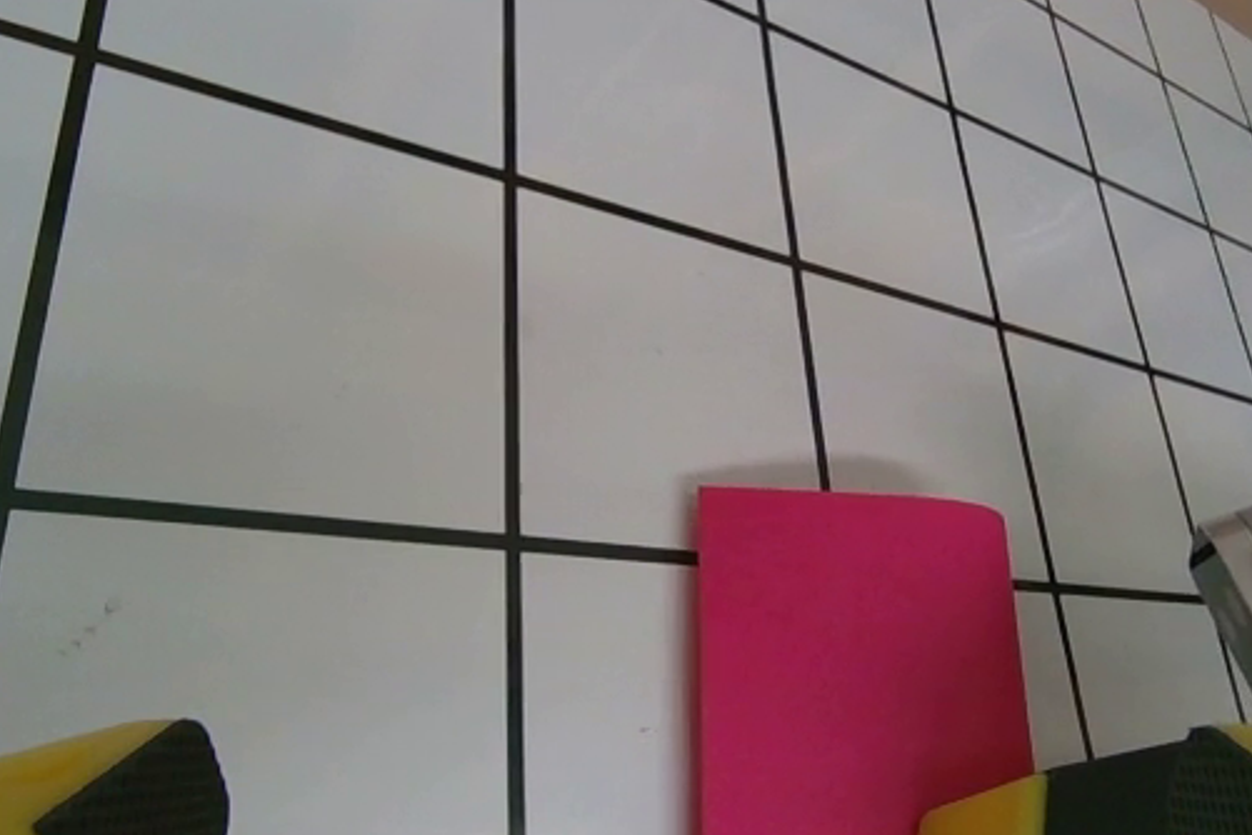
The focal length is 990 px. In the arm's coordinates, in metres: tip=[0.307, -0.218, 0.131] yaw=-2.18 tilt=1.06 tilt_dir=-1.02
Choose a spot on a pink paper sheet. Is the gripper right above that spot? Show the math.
Pink paper sheet: pixel (863, 696)
Going straight down, the gripper lands at: (314, 832)
Gap right in the picture ≈ 0.132 m
Gap up in the picture ≈ 0.037 m
Picture right, in the arm's axes = (cos(yaw), sin(yaw)) = (cos(-2.18), sin(-2.18)) = (-0.572, -0.820)
Picture up, in the arm's axes = (-sin(yaw), cos(yaw)) = (0.820, -0.572)
Move = gap right × picture right + gap up × picture up = 0.132 × (-0.572, -0.820) + 0.037 × (0.820, -0.572) = (-0.045, -0.129) m
New position = tip + move = (0.307, -0.218) + (-0.045, -0.129) = (0.262, -0.347) m
Length of the move = √((-0.045)² + (-0.129)²) = 0.137 m
Lined up (within 0.02 m)? 0.137 ≥ 0.02, so no
